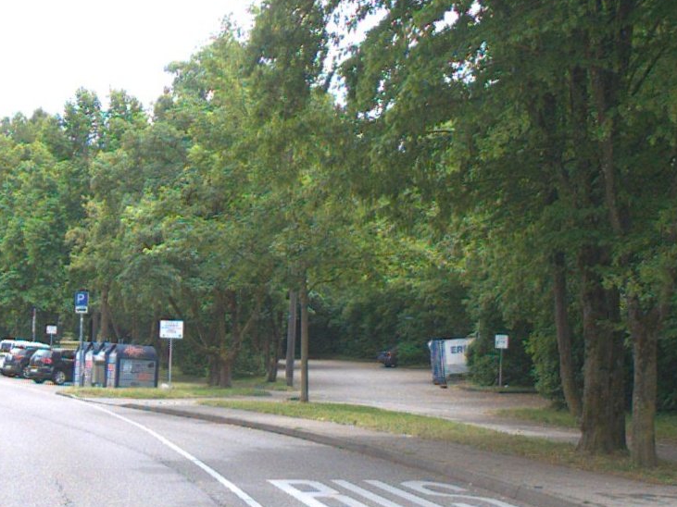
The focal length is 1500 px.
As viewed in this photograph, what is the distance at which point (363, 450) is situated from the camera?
938 inches

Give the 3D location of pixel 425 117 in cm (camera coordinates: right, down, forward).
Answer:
(132, -200, 2367)

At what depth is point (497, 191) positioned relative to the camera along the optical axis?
2673 cm

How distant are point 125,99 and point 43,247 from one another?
26.5ft

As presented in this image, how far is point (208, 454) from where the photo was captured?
22.8m

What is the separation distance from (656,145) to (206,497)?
8981 millimetres

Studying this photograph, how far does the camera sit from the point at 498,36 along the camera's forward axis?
19.3 metres

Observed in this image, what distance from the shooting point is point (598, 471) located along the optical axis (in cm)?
1937

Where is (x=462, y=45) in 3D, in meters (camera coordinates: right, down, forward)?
(1.67, -2.70, 21.06)

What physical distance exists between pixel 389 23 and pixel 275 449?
6.79 m

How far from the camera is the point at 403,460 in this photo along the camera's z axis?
71.6 feet

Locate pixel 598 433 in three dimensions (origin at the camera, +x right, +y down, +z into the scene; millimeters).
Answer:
(3864, 2579, 22836)

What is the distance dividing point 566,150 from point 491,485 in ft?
24.0

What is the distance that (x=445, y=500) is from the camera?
16.4 m

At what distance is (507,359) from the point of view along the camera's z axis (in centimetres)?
6254

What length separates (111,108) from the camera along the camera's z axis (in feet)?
238

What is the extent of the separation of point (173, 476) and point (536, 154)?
24.9 feet

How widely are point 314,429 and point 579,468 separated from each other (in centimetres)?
790
